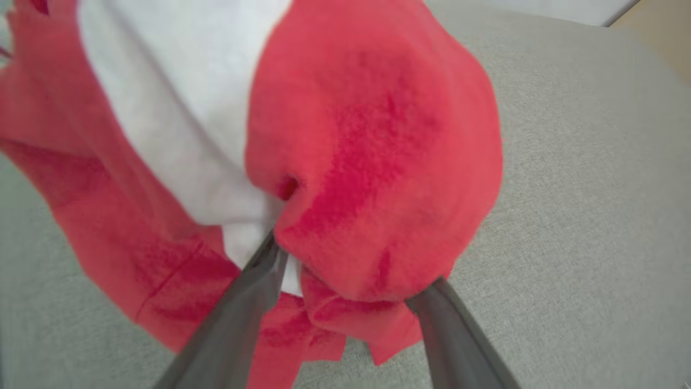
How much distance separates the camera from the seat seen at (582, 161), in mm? around 198 mm
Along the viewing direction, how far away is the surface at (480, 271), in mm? around 141 mm
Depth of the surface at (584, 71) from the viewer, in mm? around 253 mm
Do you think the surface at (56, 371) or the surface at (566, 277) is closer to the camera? the surface at (56, 371)
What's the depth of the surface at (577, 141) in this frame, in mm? around 206 mm
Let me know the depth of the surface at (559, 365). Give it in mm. around 133 mm
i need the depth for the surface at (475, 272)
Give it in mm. around 141 mm
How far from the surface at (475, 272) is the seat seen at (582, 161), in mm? around 147 mm
